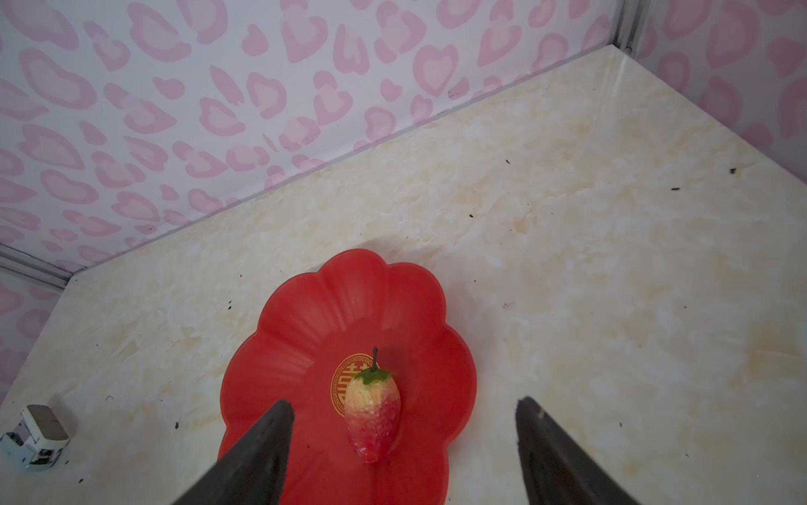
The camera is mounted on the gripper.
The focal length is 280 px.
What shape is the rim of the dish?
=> Scalloped, like a flower
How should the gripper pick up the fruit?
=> Gently, by its sides, without squeezing hard
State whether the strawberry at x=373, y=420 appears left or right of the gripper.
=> I'd say left.
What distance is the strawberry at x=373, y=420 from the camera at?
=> Maybe 23.7cm.
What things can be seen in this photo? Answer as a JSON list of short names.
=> ["strawberry", "red dish", "marble-patterned tabletop", "heart-patterned panels", "small white block-like object", "dark gripper fingers"]
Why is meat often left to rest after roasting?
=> So it keeps more of its juices
